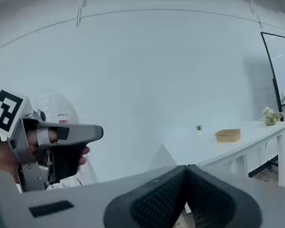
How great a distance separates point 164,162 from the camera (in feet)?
4.037

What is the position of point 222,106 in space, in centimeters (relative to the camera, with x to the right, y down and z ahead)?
(85.0, -6.6, 121.7)

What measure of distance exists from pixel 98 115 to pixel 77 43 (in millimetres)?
779

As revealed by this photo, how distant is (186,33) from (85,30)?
1106 mm

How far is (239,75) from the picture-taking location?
48.00 inches

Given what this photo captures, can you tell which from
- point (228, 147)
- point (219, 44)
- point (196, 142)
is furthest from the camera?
point (219, 44)

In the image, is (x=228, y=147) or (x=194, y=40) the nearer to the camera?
(x=228, y=147)

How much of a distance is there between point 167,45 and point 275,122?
126.7cm

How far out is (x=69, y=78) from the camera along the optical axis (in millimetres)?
1260

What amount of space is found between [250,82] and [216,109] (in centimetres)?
67.9

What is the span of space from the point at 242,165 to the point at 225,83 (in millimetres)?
1027

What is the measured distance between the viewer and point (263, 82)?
1.214m

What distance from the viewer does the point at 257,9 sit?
1.242 meters

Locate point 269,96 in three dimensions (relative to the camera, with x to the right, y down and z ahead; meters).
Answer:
(1.719, -0.207, 1.210)

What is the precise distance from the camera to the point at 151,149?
4.051ft

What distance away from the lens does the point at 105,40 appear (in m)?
1.256

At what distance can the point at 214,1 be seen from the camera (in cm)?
125.7

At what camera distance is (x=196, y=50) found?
48.46 inches

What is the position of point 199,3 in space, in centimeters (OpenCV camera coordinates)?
(66.4, -150.6, 125.7)

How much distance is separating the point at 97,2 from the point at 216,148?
1.924 metres

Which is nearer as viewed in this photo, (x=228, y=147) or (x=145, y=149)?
(x=228, y=147)

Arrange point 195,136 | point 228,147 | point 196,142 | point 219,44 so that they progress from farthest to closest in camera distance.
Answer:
point 219,44, point 195,136, point 196,142, point 228,147
